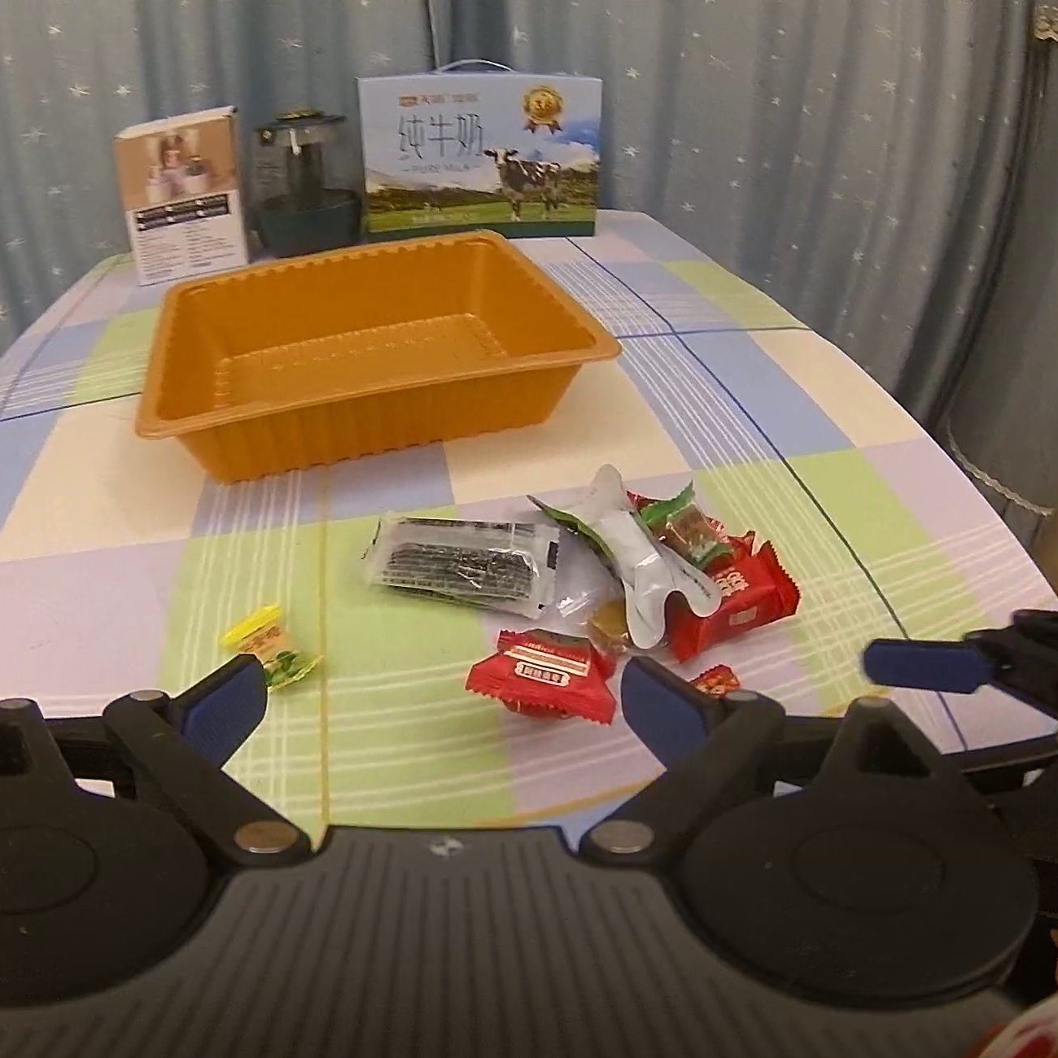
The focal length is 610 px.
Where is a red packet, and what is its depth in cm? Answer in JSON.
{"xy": [544, 674], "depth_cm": 20.2}
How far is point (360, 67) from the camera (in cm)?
60.8
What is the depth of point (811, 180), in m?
0.86
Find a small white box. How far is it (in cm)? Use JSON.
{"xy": [177, 167], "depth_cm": 52.8}
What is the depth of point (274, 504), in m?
0.33
